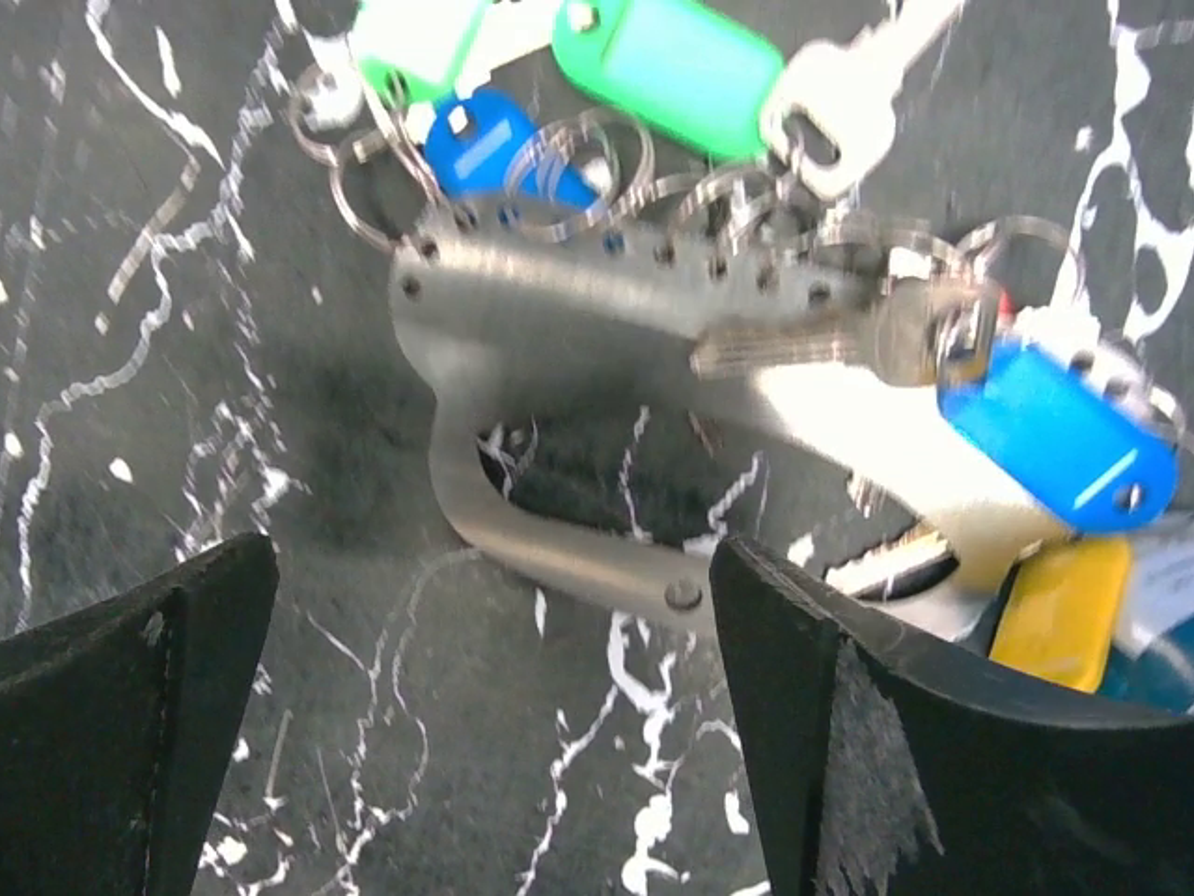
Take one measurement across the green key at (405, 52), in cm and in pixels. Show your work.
Physical span ≈ 2.3 cm
Opposite edges: (351, 52), (467, 52)
Apparent span = 467 - 351 = 116 px
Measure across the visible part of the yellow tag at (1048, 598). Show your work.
Physical span ≈ 2.1 cm
Opposite edges: (1014, 588), (1113, 618)
Apparent span = sqrt((1113 - 1014)^2 + (618 - 588)^2) = 103 px
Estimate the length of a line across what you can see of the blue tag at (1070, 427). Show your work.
Physical span ≈ 2.1 cm
Opposite edges: (1026, 488), (1096, 393)
Apparent span = sqrt((1096 - 1026)^2 + (488 - 393)^2) = 118 px
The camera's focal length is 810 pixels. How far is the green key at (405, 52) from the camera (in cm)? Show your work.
Depth = focal length * physical span / apparent span = 810 * 2.3 / 116 = 16.1 cm
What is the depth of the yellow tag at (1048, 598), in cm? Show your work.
Depth = focal length * physical span / apparent span = 810 * 2.1 / 103 = 16.5 cm
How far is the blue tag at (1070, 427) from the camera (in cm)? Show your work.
Depth = focal length * physical span / apparent span = 810 * 2.1 / 118 = 14.4 cm
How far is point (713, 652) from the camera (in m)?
0.18
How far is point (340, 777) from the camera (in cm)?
20.1
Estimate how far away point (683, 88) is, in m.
0.15
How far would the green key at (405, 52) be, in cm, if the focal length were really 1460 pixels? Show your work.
Depth = focal length * physical span / apparent span = 1460 * 2.3 / 116 = 28.9 cm
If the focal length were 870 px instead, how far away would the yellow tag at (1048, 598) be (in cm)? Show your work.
Depth = focal length * physical span / apparent span = 870 * 2.1 / 103 = 17.7 cm
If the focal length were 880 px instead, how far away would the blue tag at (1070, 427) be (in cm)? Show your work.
Depth = focal length * physical span / apparent span = 880 * 2.1 / 118 = 15.7 cm
